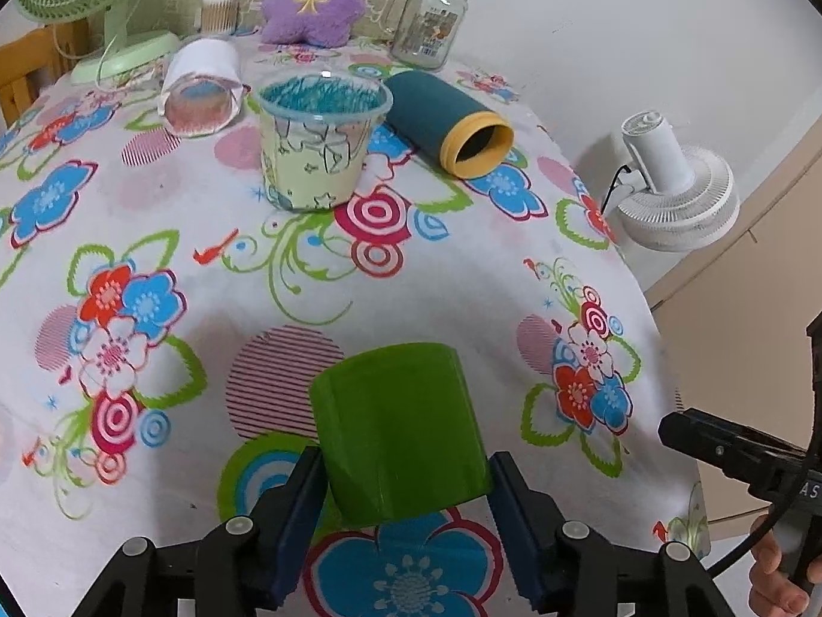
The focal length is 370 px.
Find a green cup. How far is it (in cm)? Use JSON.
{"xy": [396, 431], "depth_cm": 9.6}
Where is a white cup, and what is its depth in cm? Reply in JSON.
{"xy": [202, 85], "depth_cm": 18.2}
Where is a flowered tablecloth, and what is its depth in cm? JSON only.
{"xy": [160, 241], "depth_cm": 17.0}
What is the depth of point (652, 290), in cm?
111.9
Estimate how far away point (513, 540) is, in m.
0.085
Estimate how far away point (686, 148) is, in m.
0.499
